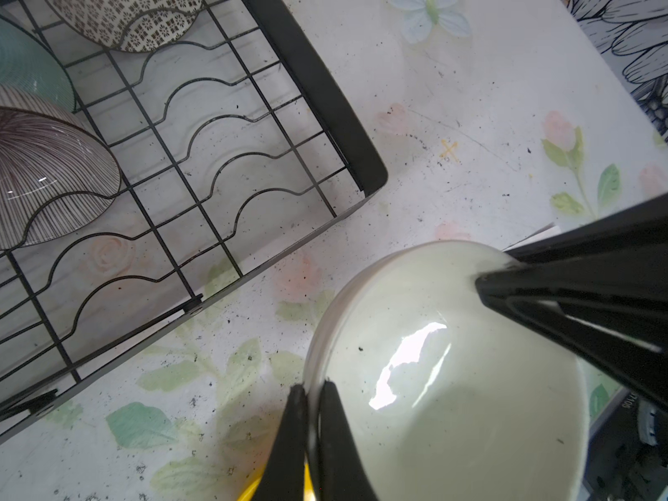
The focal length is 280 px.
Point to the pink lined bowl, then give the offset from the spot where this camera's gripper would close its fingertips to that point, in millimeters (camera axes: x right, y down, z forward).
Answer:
[1,173], offset (-222, -97, 81)

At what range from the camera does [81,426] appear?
201 millimetres

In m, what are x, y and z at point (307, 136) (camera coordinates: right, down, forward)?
(-0.026, -0.101, 0.263)

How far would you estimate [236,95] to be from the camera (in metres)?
0.249

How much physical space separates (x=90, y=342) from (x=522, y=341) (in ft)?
0.931

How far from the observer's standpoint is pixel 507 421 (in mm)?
137

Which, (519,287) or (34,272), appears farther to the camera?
(34,272)

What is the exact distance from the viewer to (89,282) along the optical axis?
20.9 cm

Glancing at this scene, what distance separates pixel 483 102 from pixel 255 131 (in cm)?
24.9

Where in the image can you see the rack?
(314, 87)

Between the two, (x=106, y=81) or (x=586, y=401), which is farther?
(x=106, y=81)

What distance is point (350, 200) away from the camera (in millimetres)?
268

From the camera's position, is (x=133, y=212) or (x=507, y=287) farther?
(x=133, y=212)

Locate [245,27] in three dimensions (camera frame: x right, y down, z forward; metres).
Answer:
(-0.085, -0.199, 0.257)

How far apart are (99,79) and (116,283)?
158 mm

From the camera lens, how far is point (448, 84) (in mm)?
309

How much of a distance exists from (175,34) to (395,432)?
32.2 cm

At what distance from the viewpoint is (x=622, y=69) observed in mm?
413

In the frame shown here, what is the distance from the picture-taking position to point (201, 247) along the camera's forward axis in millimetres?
231
